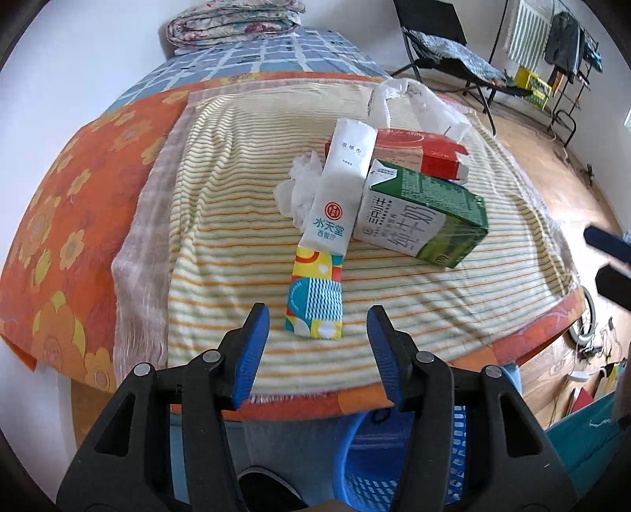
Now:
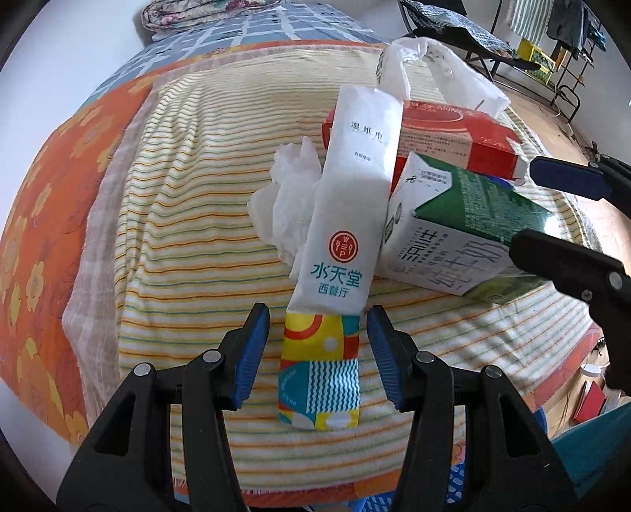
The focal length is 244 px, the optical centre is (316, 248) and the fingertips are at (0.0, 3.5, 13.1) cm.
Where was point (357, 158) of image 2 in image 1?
[344, 163]
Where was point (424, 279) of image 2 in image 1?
[386, 240]
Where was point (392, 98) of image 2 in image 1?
[370, 127]
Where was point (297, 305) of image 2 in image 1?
[304, 242]
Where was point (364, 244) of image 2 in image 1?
[346, 211]
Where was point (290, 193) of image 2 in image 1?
[302, 184]
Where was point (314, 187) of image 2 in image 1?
[317, 180]
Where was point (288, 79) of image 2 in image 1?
[301, 108]
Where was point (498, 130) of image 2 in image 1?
[448, 146]
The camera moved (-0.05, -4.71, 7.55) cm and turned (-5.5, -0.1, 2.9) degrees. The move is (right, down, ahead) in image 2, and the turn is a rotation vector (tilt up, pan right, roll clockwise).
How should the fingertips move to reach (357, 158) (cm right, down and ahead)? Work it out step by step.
In image 1: (344, 163)
Lens distortion: small
Without the rotation = (344, 163) rotated by (5.5, 0.1, -2.9) degrees = (340, 134)
Parallax in y = 134 - 158 = -24 px
Pixels from centre = 134 - 248 = -114 px
Depth = (focal length * move down - pixels from centre * move ahead) / parallax = (244 * (-4.71) - (-114) * 7.55) / (-24) = (-1149.24 - (-860.7)) / (-24) = -288.54 / (-24) = 12.0 cm
Right of the camera ~ 2.1 cm
Down from the camera ~ -4.7 cm
From the fingertips = (right, down, depth) - fingertips = (2.1, -4.7, 12.0) - (0.0, 3.5, 13.1) = (2.1, -8.2, -1.1) cm
Between the fingers? no
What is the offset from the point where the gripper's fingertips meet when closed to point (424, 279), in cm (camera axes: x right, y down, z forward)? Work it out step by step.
In image 1: (386, 240)
Lens distortion: small
Without the rotation = (386, 240) rotated by (5.5, 0.1, -2.9) degrees = (386, 213)
Parallax in y = 213 - 279 = -66 px
Pixels from centre = 213 - 248 = -35 px
Depth = (focal length * move down - pixels from centre * move ahead) / parallax = (244 * (-4.71) - (-35) * 7.55) / (-66) = (-1149.24 - (-264.25)) / (-66) = -884.99 / (-66) = 13.4 cm
Right of the camera ~ 6.4 cm
Down from the camera ~ 1.8 cm
From the fingertips = (right, down, depth) - fingertips = (6.4, 1.8, 13.4) - (0.0, 3.5, 13.1) = (6.4, -1.7, 0.3) cm
Between the fingers? no
